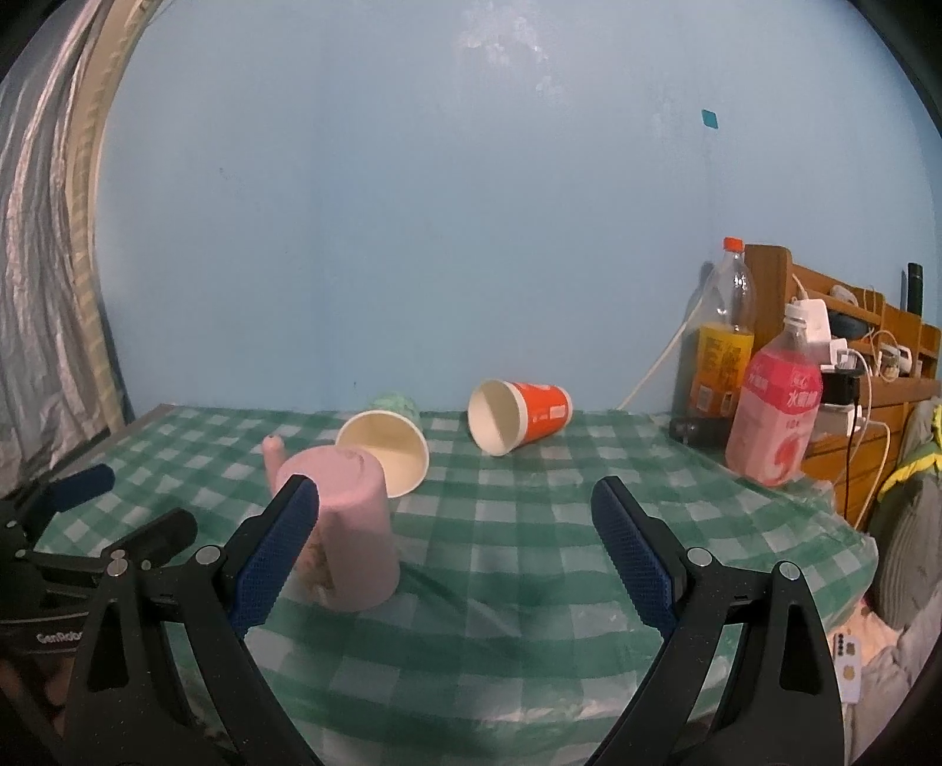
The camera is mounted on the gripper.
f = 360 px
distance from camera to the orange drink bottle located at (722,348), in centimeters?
37.3
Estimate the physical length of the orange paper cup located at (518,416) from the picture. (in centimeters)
12.1
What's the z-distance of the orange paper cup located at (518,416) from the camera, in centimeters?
36.0
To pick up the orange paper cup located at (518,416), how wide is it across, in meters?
0.070
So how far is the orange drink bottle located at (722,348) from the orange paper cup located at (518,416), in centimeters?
28.6
